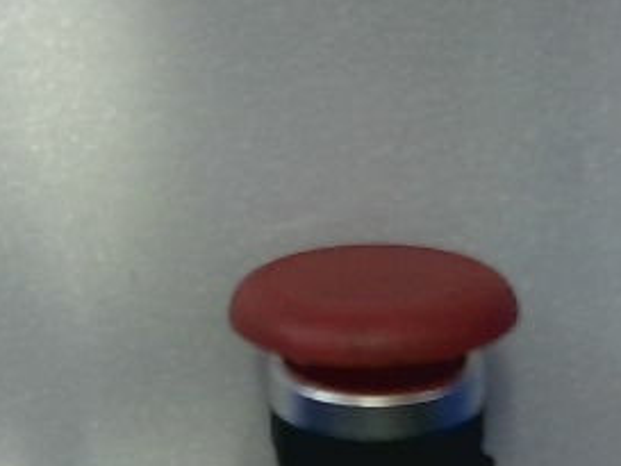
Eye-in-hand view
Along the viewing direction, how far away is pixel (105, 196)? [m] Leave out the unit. 0.160
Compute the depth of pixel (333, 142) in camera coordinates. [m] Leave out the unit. 0.161
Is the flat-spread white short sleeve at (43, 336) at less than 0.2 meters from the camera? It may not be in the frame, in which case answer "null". null
